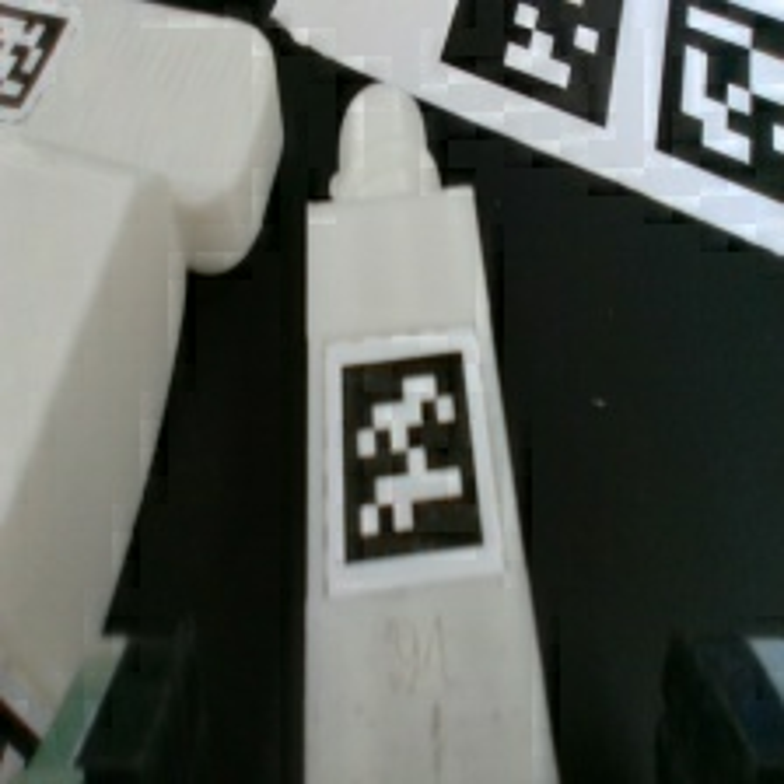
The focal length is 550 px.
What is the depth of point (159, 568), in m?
0.108
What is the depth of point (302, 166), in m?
0.147
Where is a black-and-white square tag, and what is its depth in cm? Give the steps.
Position in the image: (554, 54)
Opposite edges: (447, 42), (614, 63)
Apparent size = √((614 - 447)² + (63 - 42)²) = 168 px
Real size ≈ 4.9 cm
Distance from the camera = focal length × real size / apparent size = 550 × 4.9 / 168 = 16.0 cm
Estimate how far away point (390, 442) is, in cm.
8.4
